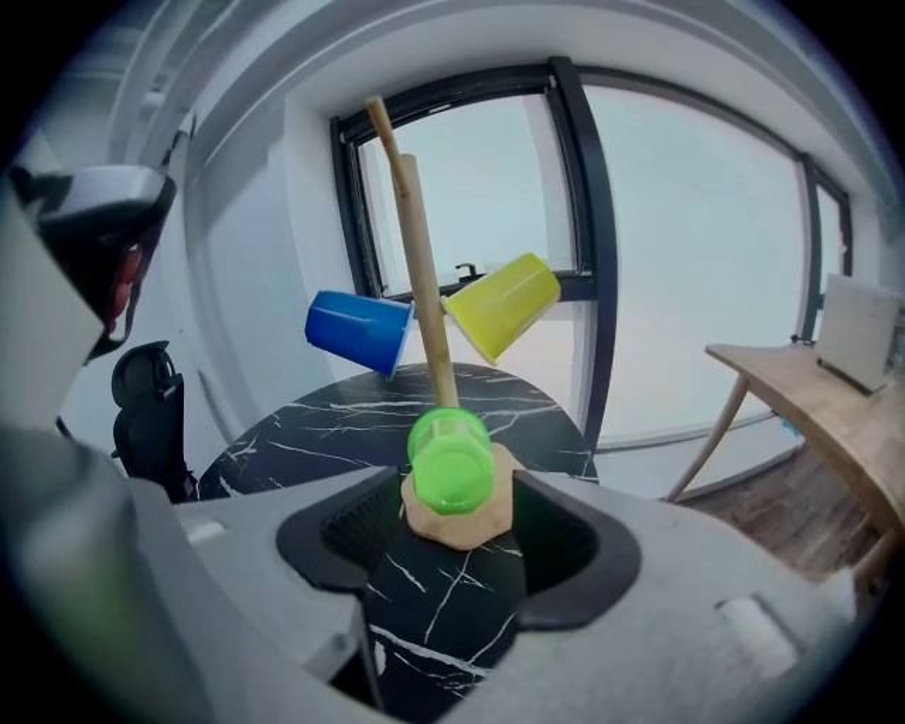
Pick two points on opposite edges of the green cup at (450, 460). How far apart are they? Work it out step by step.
Real size: about 4.6 cm
Edge pixels: (411, 464), (493, 457)
Apparent size = sqrt((493 - 411)^2 + (464 - 457)^2) = 82 px
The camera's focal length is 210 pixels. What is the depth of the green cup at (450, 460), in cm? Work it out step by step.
Distance from the camera = focal length * real size / apparent size = 210 * 4.6 / 82 = 11.8 cm
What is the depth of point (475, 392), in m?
0.476
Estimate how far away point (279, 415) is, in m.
0.519
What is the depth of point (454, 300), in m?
0.154
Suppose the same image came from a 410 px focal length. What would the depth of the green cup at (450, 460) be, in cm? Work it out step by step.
Distance from the camera = focal length * real size / apparent size = 410 * 4.6 / 82 = 23.0 cm
